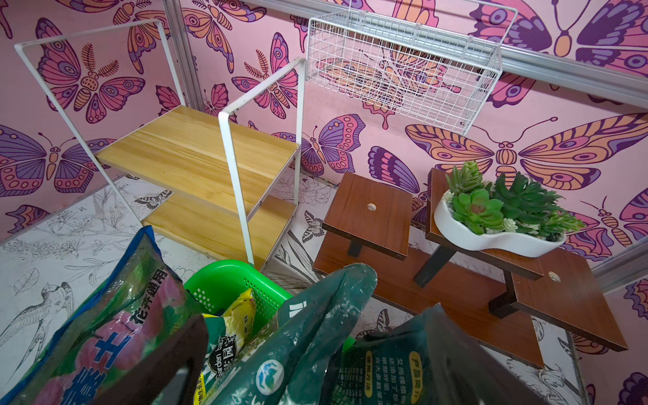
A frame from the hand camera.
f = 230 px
Input: Looking at the gripper, is the green basket near (224, 277) off to its left or its right? Answer in JSON.
Output: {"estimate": "left"}
